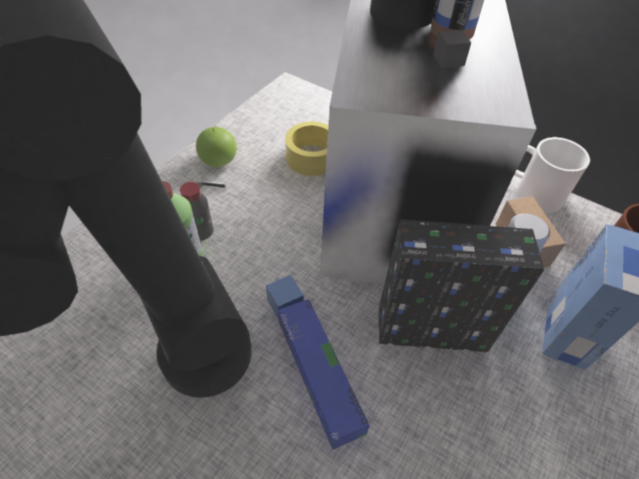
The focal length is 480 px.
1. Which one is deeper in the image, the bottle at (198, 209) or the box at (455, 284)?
the bottle
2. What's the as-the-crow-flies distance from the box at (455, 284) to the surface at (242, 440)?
0.321 m
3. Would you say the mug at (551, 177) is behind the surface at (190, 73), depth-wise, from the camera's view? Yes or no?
no
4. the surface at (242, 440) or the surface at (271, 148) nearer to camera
the surface at (242, 440)
